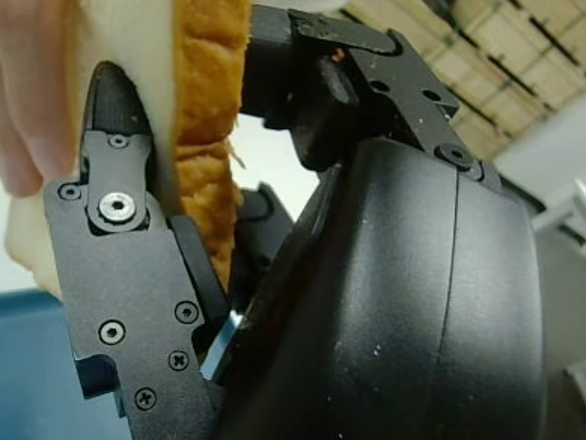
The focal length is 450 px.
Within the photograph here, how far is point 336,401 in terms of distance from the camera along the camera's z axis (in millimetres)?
54

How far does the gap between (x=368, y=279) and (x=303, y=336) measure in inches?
0.47

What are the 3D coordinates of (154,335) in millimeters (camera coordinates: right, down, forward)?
(-21, 17, 65)

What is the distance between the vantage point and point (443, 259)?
68mm

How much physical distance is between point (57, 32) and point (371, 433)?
106 millimetres

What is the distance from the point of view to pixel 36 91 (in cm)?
10.5

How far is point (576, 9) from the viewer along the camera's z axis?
3.04 meters

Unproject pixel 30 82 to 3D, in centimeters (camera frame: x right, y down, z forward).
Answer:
(-6.4, -3.4, 10.4)

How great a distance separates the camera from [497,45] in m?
3.19

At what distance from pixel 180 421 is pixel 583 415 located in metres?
2.62

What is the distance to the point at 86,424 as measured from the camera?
0.614 ft

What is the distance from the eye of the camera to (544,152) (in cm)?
362.9

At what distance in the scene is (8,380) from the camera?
177 mm

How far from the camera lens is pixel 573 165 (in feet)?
11.74

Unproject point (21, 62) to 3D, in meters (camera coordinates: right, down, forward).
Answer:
(-0.064, -0.038, 0.101)

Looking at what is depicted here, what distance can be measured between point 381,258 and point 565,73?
12.344ft

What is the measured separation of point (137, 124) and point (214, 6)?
0.03m
